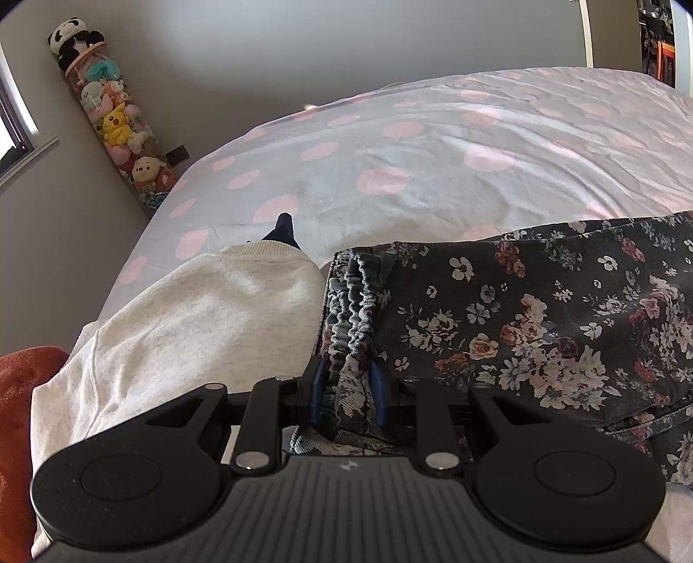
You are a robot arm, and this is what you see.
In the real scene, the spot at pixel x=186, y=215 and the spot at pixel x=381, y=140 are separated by 39 centimeters, point to point.
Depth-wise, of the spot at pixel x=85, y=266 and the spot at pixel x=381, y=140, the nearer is the spot at pixel x=381, y=140.
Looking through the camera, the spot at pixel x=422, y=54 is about 128 centimeters away.
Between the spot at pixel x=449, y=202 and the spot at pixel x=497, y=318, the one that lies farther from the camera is the spot at pixel x=449, y=202.
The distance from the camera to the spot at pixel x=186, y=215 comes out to 55 centimeters.
